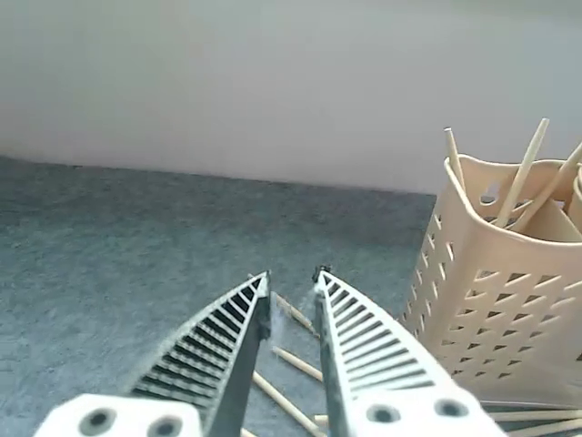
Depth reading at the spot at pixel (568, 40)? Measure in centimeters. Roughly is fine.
38 cm.
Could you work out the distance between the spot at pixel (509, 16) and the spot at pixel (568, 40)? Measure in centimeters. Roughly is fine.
6 cm.
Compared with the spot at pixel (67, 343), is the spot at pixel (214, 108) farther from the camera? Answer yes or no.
Yes.
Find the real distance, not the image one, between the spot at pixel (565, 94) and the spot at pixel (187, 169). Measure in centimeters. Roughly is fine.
42 cm.
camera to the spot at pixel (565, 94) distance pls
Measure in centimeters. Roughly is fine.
41 cm.
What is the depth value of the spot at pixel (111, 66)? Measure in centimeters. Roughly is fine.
45 cm.
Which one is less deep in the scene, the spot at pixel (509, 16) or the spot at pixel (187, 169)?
The spot at pixel (509, 16).
